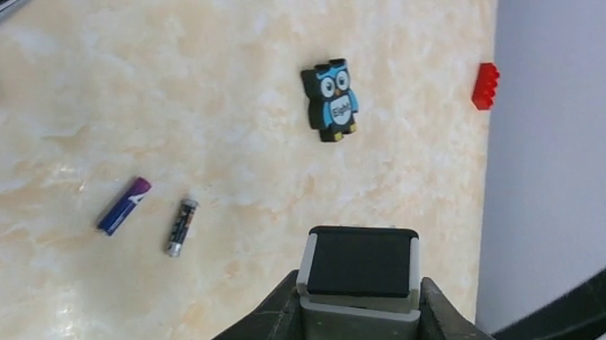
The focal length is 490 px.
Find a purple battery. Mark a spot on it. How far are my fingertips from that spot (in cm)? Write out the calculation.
Where the fingertips would meet: at (359, 287), depth ≈ 14.9 cm
Purple battery: at (134, 195), depth ≈ 31.7 cm
Ahead = object depth - fingertip depth = 31.7 - 14.9 = 16.8 cm
Right of the fingertips ≈ -14.7 cm
Down from the fingertips ≈ -3.8 cm
Straight-line distance = √(ahead² + right² + down²) = √(16.8² + (-14.7)² + (-3.8)²) = 22.6 cm
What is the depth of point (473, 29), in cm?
71.3
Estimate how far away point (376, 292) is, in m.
0.11
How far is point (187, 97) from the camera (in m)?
0.35
